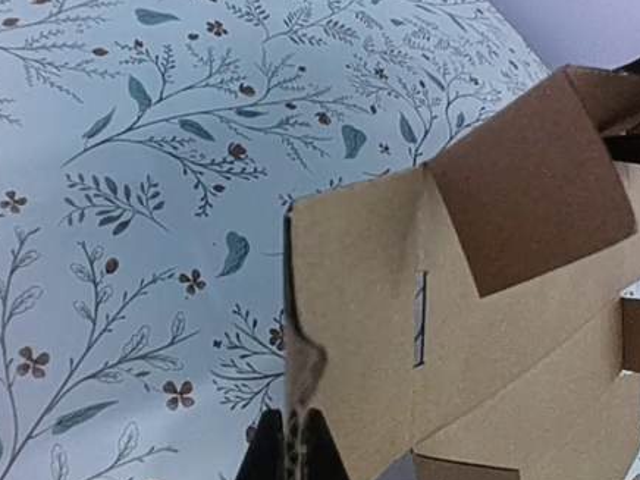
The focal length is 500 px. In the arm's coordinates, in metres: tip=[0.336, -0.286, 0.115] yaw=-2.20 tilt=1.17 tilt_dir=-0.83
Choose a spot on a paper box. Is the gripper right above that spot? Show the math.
Paper box: pixel (521, 232)
Where the gripper would land: (167, 469)
Error right in the image ≈ 0.043 m
Error up in the image ≈ 0.041 m
Image right, in the arm's axes = (cos(yaw), sin(yaw)) = (cos(-2.20), sin(-2.20)) = (-0.589, -0.808)
Image up, in the arm's axes = (-sin(yaw), cos(yaw)) = (0.808, -0.589)
Move = error right × image right + error up × image up = 0.043 × (-0.589, -0.808) + 0.041 × (0.808, -0.589) = (0.008, -0.059) m
Target = tip + move = (0.336, -0.286) + (0.008, -0.059) = (0.344, -0.345) m
Length of the move = √(0.008² + (-0.059)²) = 0.060 m
Lined up (within 0.02 m)? 0.060 ≥ 0.02, so no
